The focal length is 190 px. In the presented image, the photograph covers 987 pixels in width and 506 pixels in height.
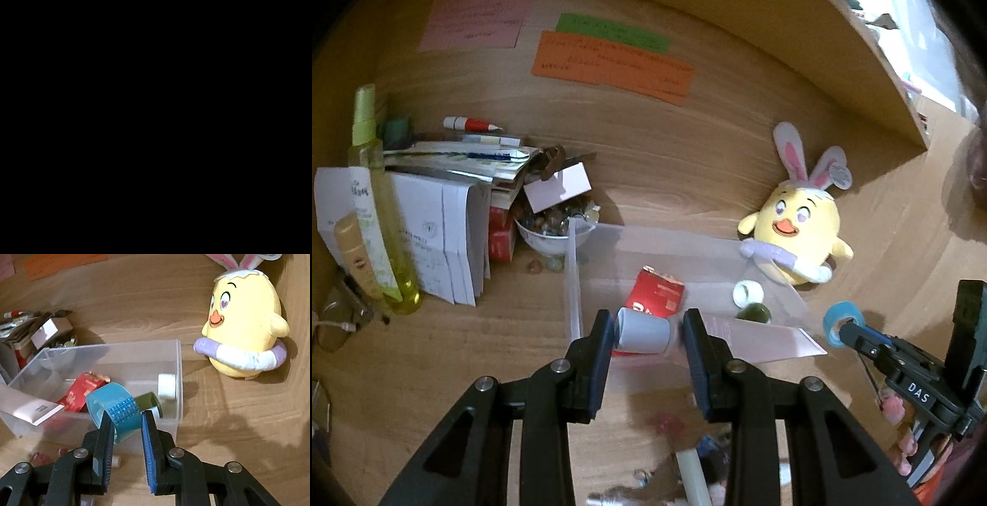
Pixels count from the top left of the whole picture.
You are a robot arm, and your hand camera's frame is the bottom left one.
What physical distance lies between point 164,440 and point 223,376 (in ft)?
0.877

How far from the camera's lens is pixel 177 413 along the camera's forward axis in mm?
177

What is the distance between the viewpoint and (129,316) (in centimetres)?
39.3

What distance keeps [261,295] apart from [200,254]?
16.2 cm

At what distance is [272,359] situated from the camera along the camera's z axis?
0.225m

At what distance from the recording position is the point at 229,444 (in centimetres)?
22.0

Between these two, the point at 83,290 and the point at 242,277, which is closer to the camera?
the point at 242,277

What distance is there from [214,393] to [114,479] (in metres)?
0.197

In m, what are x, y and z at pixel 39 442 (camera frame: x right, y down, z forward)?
(-0.171, 0.099, 0.239)

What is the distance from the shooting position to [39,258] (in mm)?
302

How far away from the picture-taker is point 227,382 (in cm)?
31.3

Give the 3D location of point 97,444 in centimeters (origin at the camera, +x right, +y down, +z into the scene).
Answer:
(-2.6, 3.0, 8.1)

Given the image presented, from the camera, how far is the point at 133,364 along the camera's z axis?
324 mm

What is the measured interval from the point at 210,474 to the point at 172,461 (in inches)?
0.69

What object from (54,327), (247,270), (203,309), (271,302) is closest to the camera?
(271,302)

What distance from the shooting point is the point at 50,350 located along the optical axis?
31.9 centimetres

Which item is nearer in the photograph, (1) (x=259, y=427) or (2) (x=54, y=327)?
(1) (x=259, y=427)
